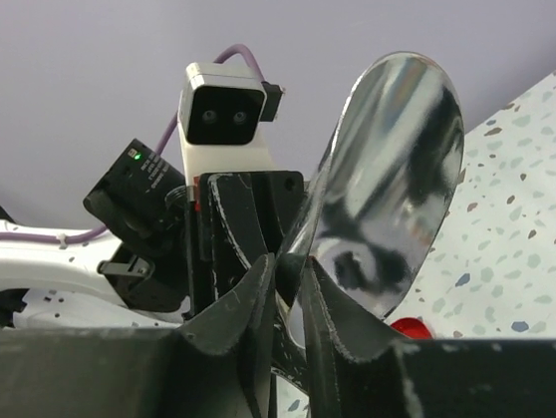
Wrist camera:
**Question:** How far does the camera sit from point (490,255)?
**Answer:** 18 inches

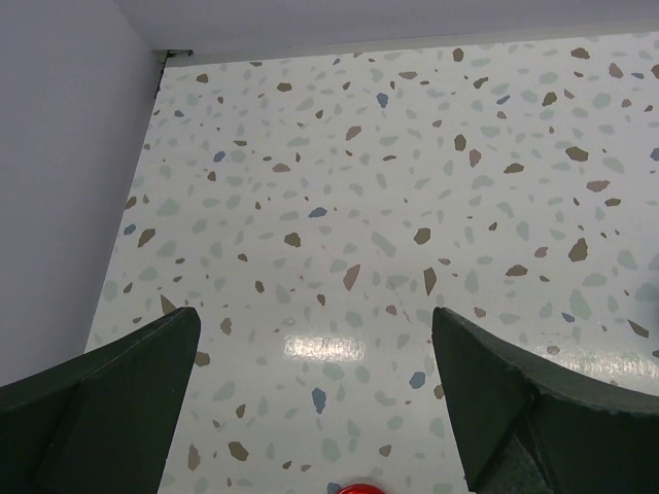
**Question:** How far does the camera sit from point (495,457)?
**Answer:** 4 inches

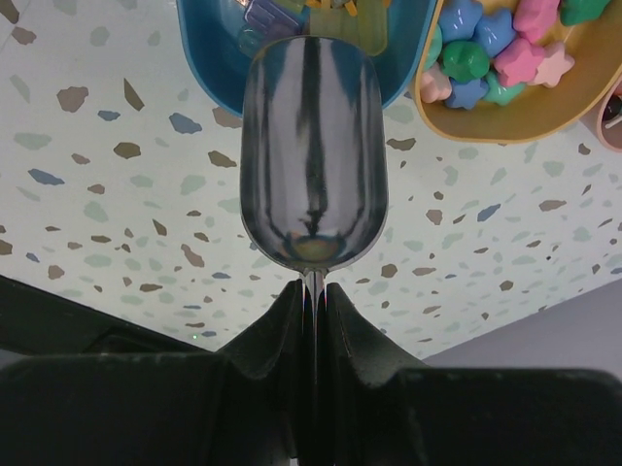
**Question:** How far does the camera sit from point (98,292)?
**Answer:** 13 inches

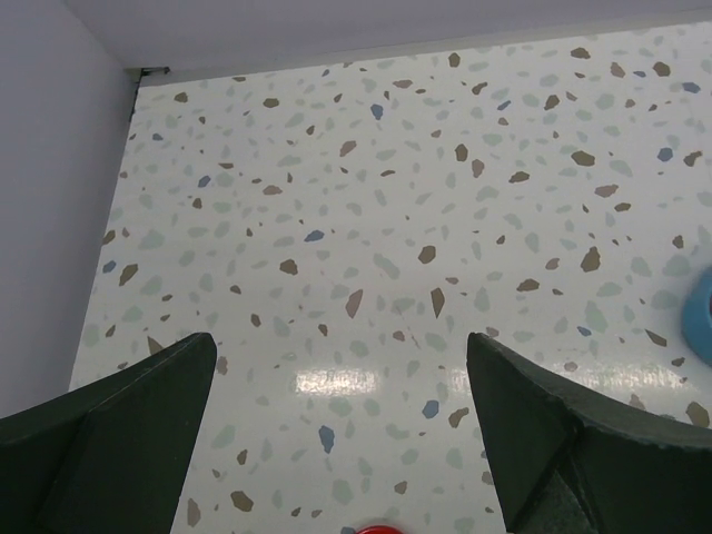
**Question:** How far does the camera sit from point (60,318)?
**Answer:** 17 inches

